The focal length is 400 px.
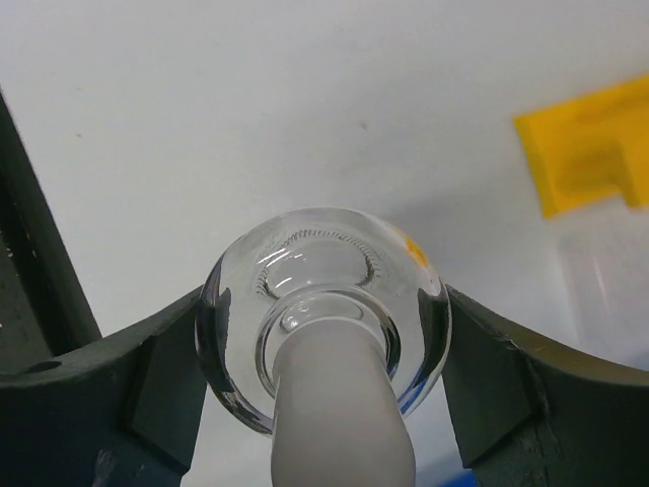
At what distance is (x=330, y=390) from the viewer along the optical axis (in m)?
0.081

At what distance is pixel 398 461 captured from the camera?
70 millimetres

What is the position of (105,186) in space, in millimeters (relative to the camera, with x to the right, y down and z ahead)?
(-171, -46, 301)

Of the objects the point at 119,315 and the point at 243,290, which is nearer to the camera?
the point at 243,290

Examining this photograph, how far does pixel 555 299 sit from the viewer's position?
0.290 m

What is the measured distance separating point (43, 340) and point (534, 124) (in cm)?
40.1

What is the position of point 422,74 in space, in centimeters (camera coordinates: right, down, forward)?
(6.8, -12.5, 28.6)

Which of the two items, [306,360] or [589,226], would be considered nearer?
[306,360]

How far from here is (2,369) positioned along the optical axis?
0.307 metres

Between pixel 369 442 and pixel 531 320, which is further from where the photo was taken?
pixel 531 320

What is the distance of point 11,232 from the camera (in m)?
0.306

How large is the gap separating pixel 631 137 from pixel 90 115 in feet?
1.272

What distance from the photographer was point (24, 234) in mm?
309

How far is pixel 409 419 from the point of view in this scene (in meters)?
0.300

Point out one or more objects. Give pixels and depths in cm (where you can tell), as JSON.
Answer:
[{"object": "rack", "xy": [588, 147], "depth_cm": 26.9}, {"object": "clear tray", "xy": [603, 274]}, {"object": "small clear flask", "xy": [319, 254]}, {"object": "white stopper", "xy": [340, 406], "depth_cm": 7.7}]

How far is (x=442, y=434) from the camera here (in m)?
0.299

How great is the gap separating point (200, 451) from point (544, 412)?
0.995 ft

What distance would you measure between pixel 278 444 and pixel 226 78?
27.9 cm
